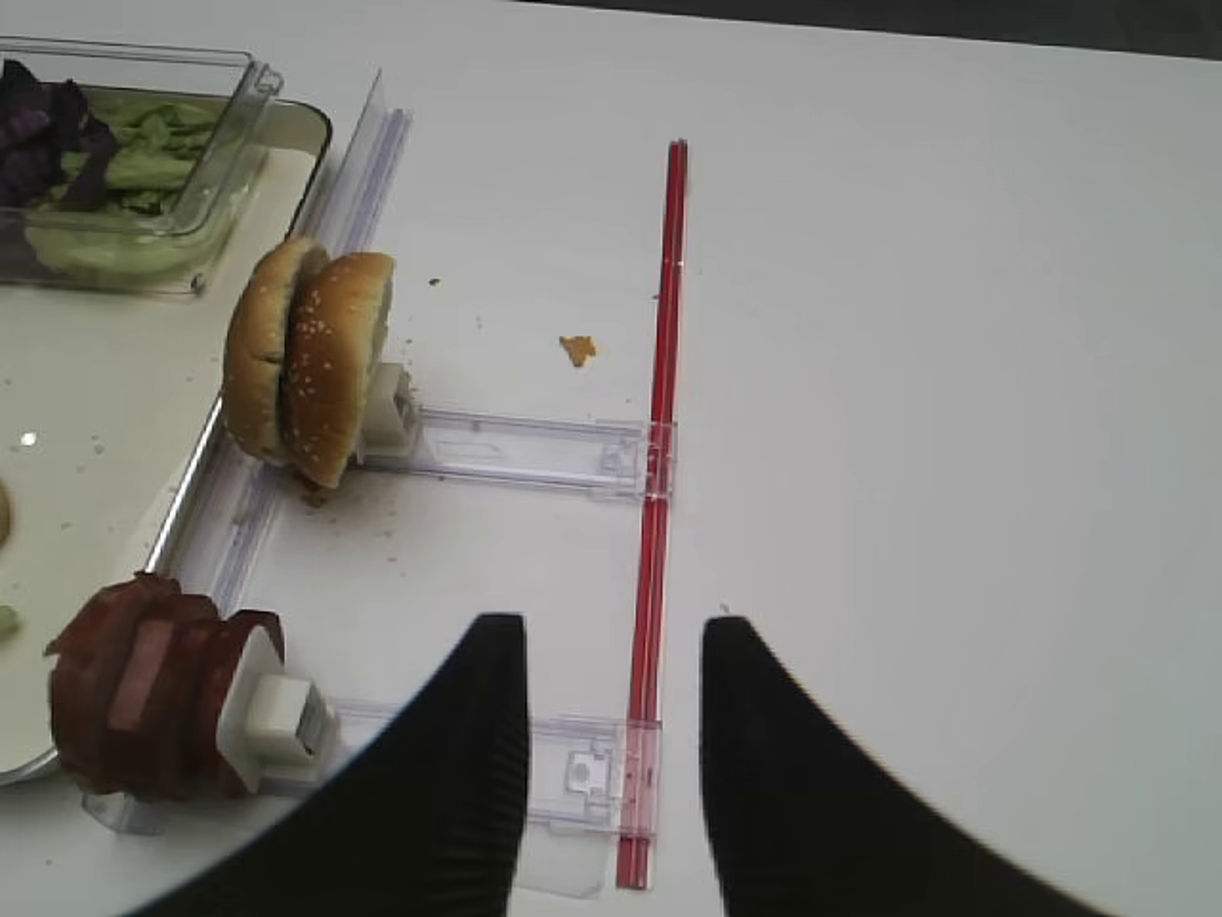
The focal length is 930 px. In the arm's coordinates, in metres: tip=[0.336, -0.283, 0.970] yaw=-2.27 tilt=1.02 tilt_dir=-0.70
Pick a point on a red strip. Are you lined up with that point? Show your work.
Red strip: pixel (652, 587)
Going straight down, the gripper lands: below the image
Offset right in the image ~ 0.015 m
Offset up in the image ~ 0.128 m
Image right, in the arm's axes = (cos(yaw), sin(yaw)) = (cos(-2.27), sin(-2.27)) = (-0.644, -0.765)
Image up, in the arm's axes = (-sin(yaw), cos(yaw)) = (0.765, -0.644)
Move = offset right * image right + offset up * image up = 0.015 * (-0.644, -0.765) + 0.128 * (0.765, -0.644) = (0.088, -0.094) m
Target = tip + move = (0.336, -0.283) + (0.088, -0.094) = (0.424, -0.377) m
Length of the move = sqrt(0.088**2 + (-0.094)**2) = 0.129 m
Lined up (within 0.02 m)? 0.129 >= 0.02, so no
